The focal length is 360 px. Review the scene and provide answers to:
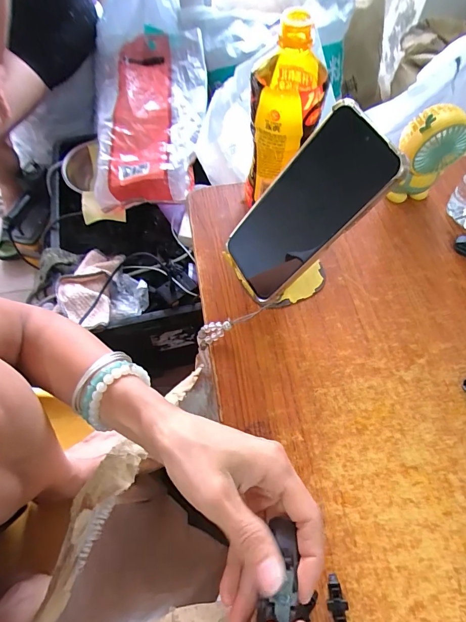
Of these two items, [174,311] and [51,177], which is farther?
[51,177]

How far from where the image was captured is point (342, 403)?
33.2 cm

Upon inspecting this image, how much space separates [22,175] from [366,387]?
42.48 inches

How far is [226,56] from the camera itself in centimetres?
84.4

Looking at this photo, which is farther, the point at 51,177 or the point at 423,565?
the point at 51,177

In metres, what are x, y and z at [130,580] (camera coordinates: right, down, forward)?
(-0.121, 0.319, 0.431)

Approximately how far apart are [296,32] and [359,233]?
0.215 meters

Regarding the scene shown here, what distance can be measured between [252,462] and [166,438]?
57 millimetres

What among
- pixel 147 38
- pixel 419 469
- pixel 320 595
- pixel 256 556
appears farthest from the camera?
pixel 147 38

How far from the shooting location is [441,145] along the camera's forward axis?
38.2 cm

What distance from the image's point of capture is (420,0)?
1.237 meters

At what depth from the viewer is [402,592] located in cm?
26.5

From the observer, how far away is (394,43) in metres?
1.369

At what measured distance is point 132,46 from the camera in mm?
889

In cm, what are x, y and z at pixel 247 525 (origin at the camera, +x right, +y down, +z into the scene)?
(0.8, 11.6, 19.6)

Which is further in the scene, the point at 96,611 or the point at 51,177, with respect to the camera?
the point at 51,177

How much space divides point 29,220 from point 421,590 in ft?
3.893

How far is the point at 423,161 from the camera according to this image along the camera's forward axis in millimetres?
396

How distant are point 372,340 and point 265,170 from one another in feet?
0.683

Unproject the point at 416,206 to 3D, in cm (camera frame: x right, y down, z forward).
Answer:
(22.9, -13.1, 45.5)

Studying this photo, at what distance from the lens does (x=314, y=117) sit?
1.095ft

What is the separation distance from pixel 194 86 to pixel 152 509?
87.6 cm

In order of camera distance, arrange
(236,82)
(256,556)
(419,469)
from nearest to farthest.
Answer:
(256,556) < (419,469) < (236,82)
